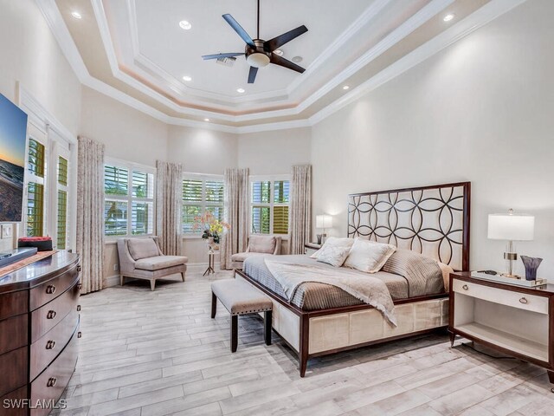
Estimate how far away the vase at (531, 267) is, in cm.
247.1
